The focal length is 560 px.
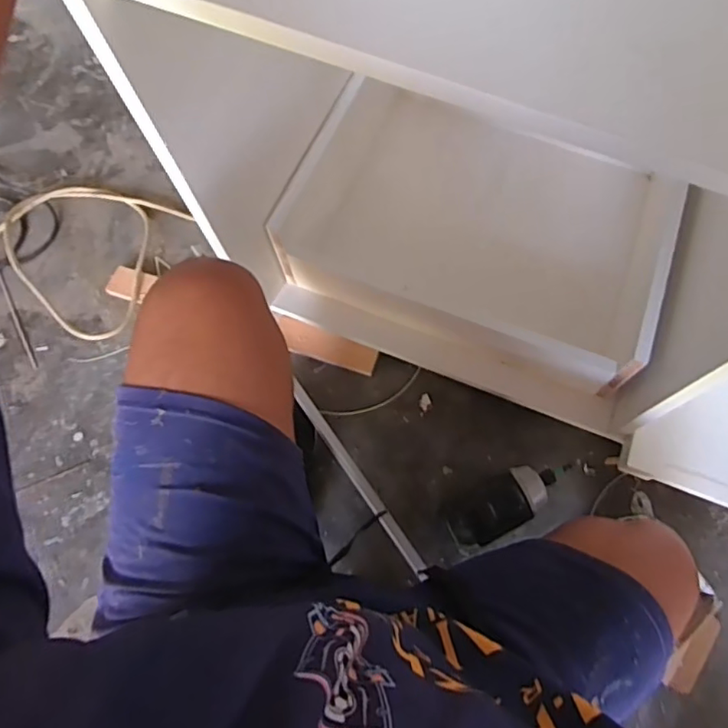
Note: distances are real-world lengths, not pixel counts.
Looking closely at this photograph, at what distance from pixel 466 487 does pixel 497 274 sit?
1.098ft

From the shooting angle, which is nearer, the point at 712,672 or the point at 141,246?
the point at 712,672

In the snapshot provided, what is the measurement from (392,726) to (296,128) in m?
0.665

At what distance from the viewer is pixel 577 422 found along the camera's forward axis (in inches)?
32.51

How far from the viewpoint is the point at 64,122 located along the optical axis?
3.724 ft

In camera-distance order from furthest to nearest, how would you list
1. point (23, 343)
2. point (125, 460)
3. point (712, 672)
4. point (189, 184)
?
point (23, 343) > point (712, 672) > point (189, 184) > point (125, 460)

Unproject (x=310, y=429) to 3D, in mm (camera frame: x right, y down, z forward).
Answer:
(-77, 96, 893)

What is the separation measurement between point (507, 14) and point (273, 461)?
434mm

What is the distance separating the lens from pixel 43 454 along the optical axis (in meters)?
0.938

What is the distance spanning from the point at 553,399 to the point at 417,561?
0.310 metres

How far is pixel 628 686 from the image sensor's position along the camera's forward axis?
0.524 m

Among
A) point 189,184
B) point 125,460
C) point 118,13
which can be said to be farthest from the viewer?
point 189,184

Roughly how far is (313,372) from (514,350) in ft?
1.074

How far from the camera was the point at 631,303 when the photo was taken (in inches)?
32.95

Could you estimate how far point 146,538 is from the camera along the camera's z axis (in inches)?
19.30

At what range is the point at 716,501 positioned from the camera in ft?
2.474

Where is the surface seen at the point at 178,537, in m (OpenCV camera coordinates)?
(-0.146, 0.138, 0.490)

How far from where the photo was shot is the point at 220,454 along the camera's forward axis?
0.493 m

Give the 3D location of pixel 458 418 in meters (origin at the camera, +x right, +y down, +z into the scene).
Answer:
(0.159, 0.085, 0.912)

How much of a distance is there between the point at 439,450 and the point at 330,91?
1.814 feet

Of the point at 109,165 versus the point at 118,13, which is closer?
the point at 118,13

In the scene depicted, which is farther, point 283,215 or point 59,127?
point 59,127

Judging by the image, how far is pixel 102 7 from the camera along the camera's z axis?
39.7 centimetres
